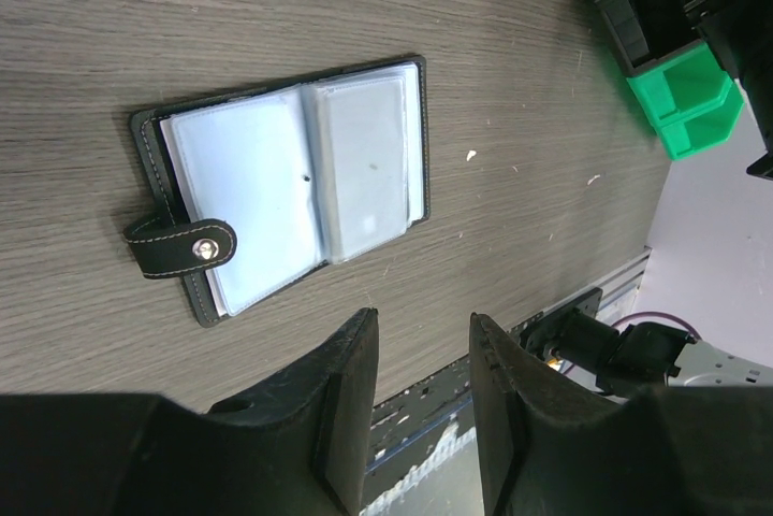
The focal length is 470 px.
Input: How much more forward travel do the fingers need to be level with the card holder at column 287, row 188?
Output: About 0.087 m along the axis.
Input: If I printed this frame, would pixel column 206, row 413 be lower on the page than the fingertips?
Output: Yes.
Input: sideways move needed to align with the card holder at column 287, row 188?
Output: 0.066 m to the left to line up with the card holder at column 287, row 188.
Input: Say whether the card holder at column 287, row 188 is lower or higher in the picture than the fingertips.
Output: In the picture, the card holder at column 287, row 188 appears higher than the fingertips.
